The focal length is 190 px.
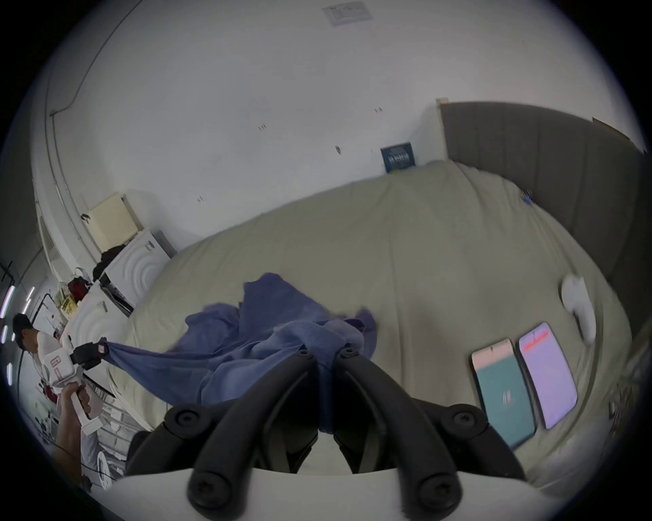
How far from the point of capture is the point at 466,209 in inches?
16.85

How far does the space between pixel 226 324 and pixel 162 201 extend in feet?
4.62

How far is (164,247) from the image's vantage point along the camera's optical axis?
136.0cm

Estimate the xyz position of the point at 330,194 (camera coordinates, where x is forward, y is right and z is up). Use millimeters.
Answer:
(915, 21, 328)

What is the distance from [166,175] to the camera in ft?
3.24

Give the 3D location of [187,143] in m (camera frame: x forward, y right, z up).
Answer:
(0.866, -0.885, 0.745)

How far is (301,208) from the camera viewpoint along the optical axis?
0.89 metres

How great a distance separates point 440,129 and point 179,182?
5.561 ft

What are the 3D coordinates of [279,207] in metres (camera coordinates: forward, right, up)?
(1.038, -0.262, 0.297)

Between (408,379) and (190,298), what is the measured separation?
2.426 feet

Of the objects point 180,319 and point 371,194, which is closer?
point 180,319

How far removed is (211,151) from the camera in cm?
91.9

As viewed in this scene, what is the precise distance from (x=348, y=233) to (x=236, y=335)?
0.40m

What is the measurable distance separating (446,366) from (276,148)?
113.6cm

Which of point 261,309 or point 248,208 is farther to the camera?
point 248,208

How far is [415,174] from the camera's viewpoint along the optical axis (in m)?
0.75

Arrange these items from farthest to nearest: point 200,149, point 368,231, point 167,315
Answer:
1. point 200,149
2. point 167,315
3. point 368,231

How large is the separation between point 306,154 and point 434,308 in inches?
38.52

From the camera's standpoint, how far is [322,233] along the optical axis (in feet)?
2.00

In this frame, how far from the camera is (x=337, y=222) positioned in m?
0.64

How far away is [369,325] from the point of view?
30.8 cm

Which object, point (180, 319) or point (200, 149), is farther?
point (200, 149)

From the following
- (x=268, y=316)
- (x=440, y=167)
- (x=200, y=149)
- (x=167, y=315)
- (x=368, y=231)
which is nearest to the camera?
(x=268, y=316)
